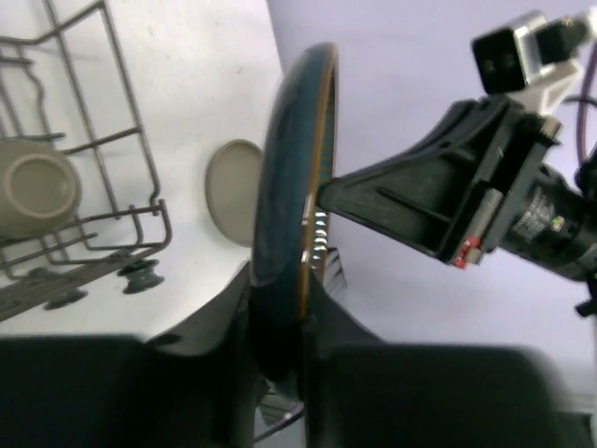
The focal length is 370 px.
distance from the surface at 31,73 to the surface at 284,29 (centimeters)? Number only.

45.6

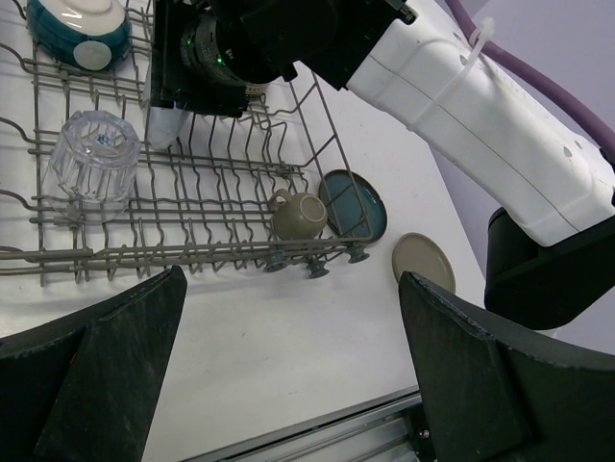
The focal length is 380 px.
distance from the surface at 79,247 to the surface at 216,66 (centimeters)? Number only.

25.0

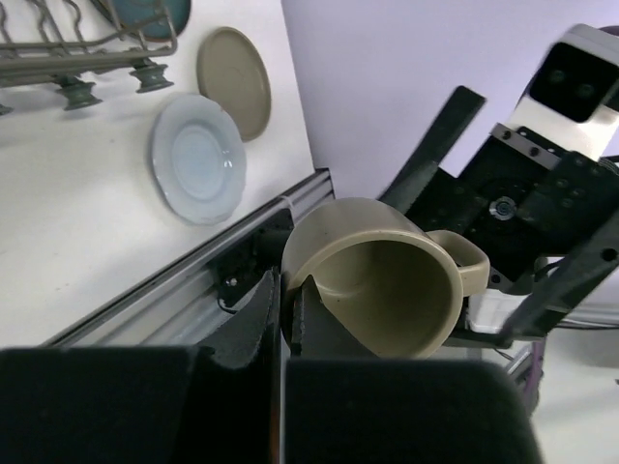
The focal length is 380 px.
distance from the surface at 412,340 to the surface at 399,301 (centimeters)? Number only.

2.0

